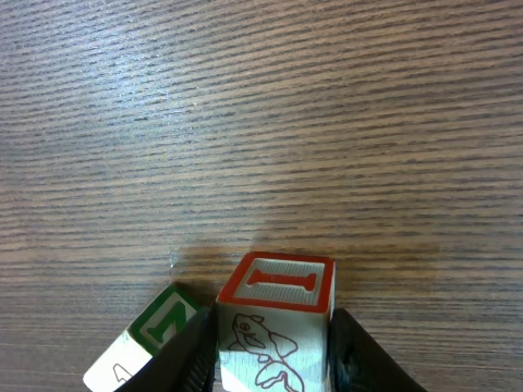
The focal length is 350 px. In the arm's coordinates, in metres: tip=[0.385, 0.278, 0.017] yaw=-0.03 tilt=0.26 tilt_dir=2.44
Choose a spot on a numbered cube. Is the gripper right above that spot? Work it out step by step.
Numbered cube: pixel (275, 301)
Going straight down, the gripper lands at: (272, 324)
Gap right in the image ≈ 0.001 m
Gap up in the image ≈ 0.008 m
Image right, in the arm's axes = (cos(yaw), sin(yaw)) = (cos(-0.03), sin(-0.03)) = (1.000, -0.030)
Image up, in the arm's axes = (-sin(yaw), cos(yaw)) = (0.030, 1.000)
Move = gap right × image right + gap up × image up = 0.001 × (1.000, -0.030) + 0.008 × (0.030, 1.000) = (0.001, 0.008) m
New position = tip + move = (0.385, 0.278) + (0.001, 0.008) = (0.386, 0.286) m
Length of the move = √(0.001² + 0.008²) = 0.008 m
Lined up (within 0.02 m)? 0.008 < 0.02, so yes
